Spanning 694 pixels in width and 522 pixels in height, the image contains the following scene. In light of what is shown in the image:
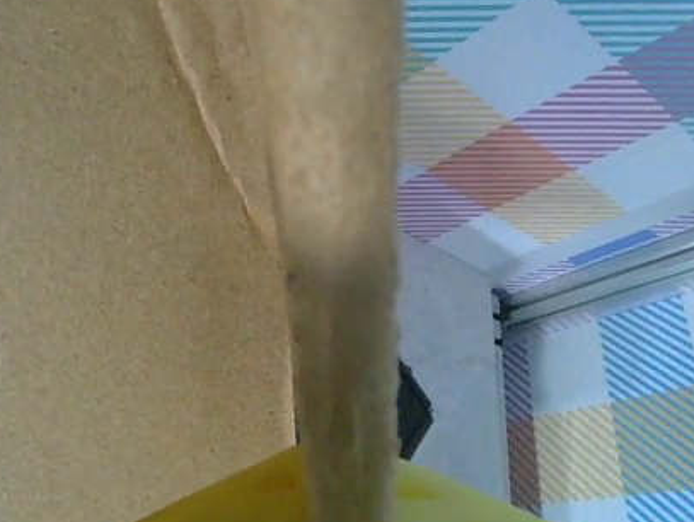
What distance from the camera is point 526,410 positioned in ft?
2.388

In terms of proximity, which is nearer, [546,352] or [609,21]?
[609,21]

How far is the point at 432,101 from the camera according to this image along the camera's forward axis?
49.3cm

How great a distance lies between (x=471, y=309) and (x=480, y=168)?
7.02 inches

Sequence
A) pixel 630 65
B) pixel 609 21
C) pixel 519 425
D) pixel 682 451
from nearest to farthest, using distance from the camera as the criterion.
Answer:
1. pixel 609 21
2. pixel 630 65
3. pixel 682 451
4. pixel 519 425

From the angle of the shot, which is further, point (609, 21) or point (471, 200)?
point (471, 200)

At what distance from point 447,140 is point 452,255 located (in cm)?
18.4

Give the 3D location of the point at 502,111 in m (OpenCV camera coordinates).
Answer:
(0.116, -0.112, 0.500)

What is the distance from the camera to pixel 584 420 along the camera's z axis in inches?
26.68

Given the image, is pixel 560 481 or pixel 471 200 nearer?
pixel 471 200

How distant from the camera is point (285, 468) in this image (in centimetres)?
8.5

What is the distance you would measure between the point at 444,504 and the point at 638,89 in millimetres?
470

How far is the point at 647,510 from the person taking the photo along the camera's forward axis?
0.603 meters

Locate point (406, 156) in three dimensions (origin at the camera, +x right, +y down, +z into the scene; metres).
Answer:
(0.049, -0.087, 0.550)

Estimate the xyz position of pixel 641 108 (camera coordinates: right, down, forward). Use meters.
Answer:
(0.217, -0.112, 0.491)

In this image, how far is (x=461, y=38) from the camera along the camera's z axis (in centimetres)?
44.0

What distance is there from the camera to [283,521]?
0.237 ft

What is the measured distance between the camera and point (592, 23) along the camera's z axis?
16.70 inches

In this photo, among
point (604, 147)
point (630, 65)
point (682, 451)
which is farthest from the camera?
point (682, 451)

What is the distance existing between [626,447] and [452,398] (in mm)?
174

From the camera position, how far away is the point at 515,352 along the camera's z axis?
0.750m

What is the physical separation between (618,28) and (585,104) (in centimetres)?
7.1
